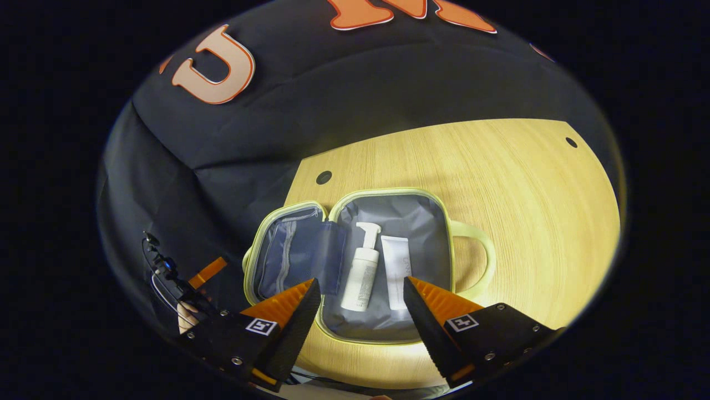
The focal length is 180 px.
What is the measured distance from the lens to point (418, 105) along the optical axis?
0.348 m

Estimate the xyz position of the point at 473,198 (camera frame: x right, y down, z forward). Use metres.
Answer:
(0.239, -0.016, 0.306)

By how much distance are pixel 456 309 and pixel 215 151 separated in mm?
686

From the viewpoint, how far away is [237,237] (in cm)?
64.3

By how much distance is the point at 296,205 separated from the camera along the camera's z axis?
1.324 ft

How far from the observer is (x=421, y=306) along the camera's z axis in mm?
97

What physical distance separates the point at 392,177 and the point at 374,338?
382 mm

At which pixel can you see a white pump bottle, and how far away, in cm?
(361, 271), 27.6 cm

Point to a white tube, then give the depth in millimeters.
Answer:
(396, 266), 280 millimeters

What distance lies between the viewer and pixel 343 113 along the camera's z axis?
0.381m

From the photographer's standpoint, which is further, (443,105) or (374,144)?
(374,144)

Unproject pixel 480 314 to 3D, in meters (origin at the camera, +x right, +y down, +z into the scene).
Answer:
(0.070, 0.070, 0.062)

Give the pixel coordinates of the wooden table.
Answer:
[526, 194]

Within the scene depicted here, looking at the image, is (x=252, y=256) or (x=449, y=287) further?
(x=252, y=256)

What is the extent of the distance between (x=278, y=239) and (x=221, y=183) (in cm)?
35.5

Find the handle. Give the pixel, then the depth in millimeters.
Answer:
(489, 255), 200 millimeters

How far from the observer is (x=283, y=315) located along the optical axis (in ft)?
0.274

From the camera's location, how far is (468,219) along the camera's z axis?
29.0 centimetres

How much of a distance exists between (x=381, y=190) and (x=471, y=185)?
0.199 m

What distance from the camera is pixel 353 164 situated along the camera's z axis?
50.0cm

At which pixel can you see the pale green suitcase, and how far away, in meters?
(388, 191), 0.321 meters

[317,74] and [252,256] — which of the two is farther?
[252,256]
